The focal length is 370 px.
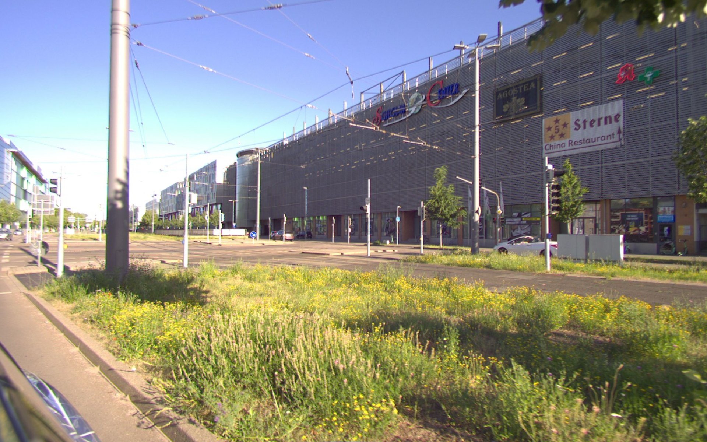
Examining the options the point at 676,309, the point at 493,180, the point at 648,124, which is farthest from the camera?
the point at 493,180

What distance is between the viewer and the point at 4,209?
74202mm

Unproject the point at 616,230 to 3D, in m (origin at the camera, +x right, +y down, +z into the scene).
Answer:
(23.77, 0.89, 32.48)

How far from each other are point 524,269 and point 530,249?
792 centimetres

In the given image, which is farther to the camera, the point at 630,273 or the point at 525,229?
the point at 525,229

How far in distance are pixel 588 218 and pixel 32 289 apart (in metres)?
41.7

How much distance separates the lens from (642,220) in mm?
31034

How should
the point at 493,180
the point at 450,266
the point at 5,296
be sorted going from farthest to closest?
the point at 493,180, the point at 450,266, the point at 5,296

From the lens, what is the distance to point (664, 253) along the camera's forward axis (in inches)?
1124

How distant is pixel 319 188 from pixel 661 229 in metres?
55.9

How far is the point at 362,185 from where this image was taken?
205ft

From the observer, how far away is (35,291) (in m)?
8.98

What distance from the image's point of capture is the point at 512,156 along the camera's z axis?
40583 mm

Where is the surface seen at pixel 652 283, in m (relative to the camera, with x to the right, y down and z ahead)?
(9.68, 1.96, 11.68)

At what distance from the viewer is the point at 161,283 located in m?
10.2

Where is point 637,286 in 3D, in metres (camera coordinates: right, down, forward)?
(8.96, 1.99, 11.36)

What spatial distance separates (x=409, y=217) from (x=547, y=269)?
41528 mm

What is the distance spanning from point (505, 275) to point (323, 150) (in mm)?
66393

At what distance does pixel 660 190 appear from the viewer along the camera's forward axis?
29.6 m

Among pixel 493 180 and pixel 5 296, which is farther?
pixel 493 180

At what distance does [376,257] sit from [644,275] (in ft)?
41.5

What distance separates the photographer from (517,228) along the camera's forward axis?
40096 mm

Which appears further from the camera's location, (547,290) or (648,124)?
(648,124)
